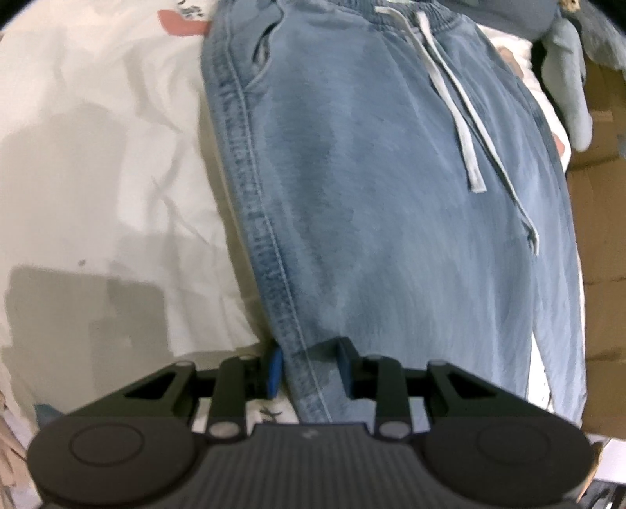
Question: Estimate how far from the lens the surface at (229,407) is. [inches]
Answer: 2.6in

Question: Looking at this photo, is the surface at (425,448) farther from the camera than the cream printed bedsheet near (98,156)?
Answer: No

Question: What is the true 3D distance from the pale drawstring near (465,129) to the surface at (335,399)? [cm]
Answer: 23.5cm

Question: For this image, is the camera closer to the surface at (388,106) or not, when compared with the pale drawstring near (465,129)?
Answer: Yes

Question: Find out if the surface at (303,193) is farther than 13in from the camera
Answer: No

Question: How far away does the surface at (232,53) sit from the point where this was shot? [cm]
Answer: 13.0cm

